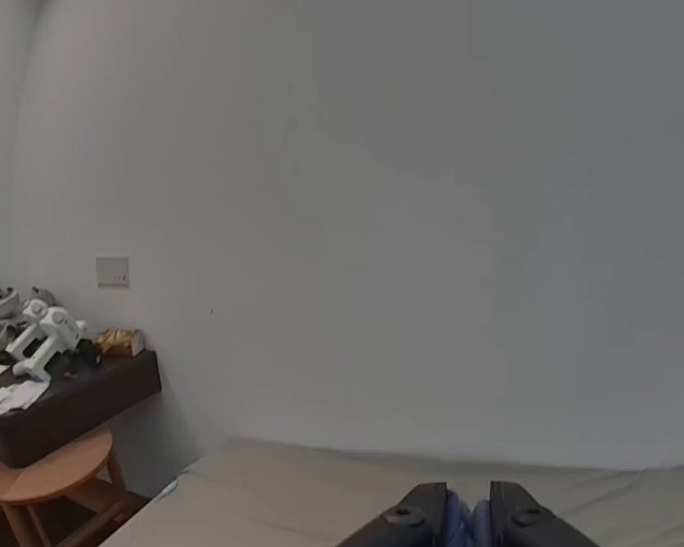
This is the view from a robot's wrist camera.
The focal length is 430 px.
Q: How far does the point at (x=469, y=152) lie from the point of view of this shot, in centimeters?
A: Estimated at 94.8 centimeters.
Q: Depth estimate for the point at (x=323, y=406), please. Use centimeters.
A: I'd estimate 115.2 centimeters.
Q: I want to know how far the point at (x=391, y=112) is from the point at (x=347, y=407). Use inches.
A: The distance is about 30.4 inches.
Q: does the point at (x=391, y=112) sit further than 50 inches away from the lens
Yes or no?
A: no
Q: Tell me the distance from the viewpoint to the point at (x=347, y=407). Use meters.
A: I'd say 1.127 meters.
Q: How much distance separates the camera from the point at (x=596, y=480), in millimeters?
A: I'd estimate 846 millimeters.
